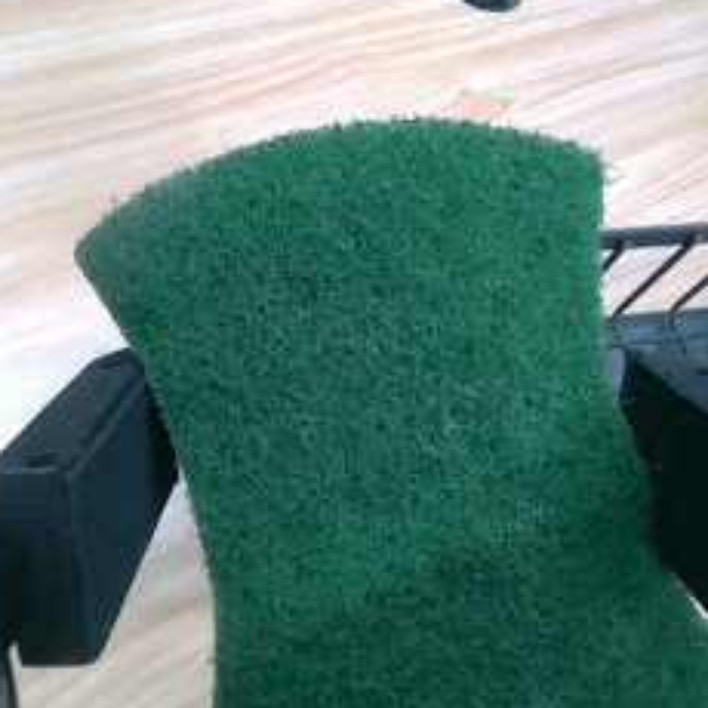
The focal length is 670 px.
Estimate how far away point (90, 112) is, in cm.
33.0
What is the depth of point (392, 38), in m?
0.386
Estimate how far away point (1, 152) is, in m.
0.312
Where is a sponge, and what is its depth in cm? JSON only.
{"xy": [346, 281], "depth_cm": 7.7}
